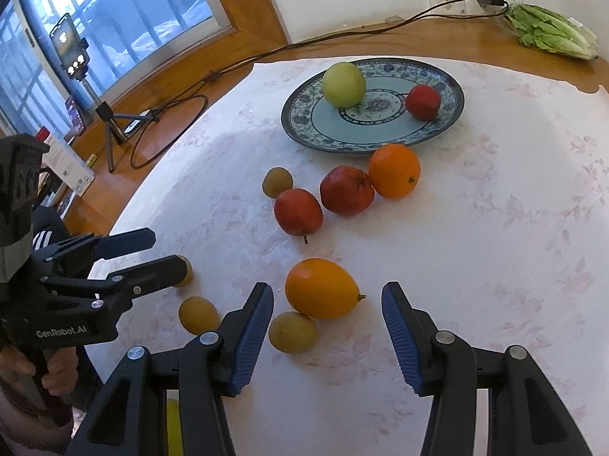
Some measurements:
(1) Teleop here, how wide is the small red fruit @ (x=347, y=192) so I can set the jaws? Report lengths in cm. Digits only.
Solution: 3.3
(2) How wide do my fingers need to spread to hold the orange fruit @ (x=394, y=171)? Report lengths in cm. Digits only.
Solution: 3.3
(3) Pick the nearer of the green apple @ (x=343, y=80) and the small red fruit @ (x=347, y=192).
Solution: small red fruit
